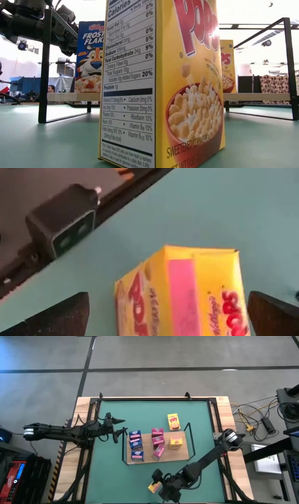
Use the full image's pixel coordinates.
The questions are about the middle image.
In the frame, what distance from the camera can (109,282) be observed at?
19.8cm

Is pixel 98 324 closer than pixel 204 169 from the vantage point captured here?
Yes

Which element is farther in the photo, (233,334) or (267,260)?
(267,260)

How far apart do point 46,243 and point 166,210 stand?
0.413 feet

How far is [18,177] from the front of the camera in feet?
2.89

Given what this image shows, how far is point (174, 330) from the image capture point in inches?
3.45

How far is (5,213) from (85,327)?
0.88 metres

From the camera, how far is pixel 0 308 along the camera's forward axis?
0.539 ft

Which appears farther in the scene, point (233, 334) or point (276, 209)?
point (276, 209)

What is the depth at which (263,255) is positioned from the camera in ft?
0.88

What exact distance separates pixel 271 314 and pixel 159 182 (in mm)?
192

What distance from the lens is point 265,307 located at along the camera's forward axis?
0.300 ft

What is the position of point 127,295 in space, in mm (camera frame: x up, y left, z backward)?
(-29, 14, -154)

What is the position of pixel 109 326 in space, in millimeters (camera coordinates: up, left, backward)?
(-61, 32, -187)

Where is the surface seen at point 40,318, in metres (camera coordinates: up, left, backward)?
(-0.022, 0.036, -0.076)

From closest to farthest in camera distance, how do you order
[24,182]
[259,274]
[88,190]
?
[88,190], [259,274], [24,182]

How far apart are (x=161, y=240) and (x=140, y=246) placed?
24 mm

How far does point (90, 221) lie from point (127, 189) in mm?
74

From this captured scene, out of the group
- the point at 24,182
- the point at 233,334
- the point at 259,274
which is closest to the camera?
the point at 233,334

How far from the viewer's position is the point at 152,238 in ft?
0.74

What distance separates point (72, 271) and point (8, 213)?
785 mm

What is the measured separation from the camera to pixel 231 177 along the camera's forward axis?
11.26 inches

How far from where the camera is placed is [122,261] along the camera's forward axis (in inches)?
8.20
